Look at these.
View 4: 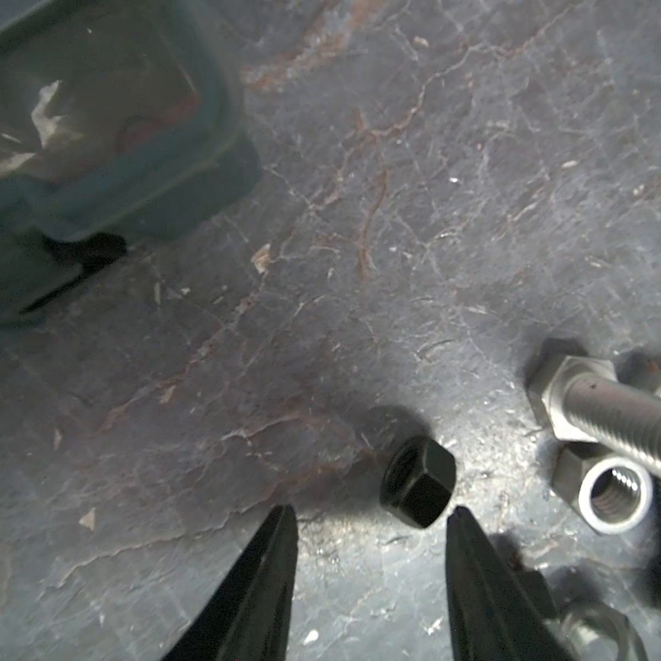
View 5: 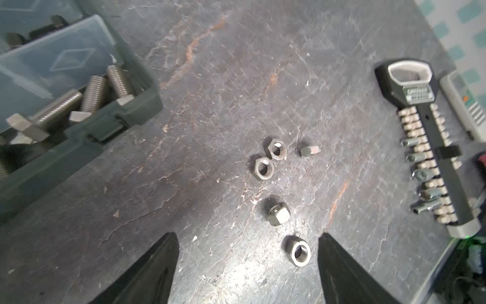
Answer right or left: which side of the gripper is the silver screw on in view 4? right
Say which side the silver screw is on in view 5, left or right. left
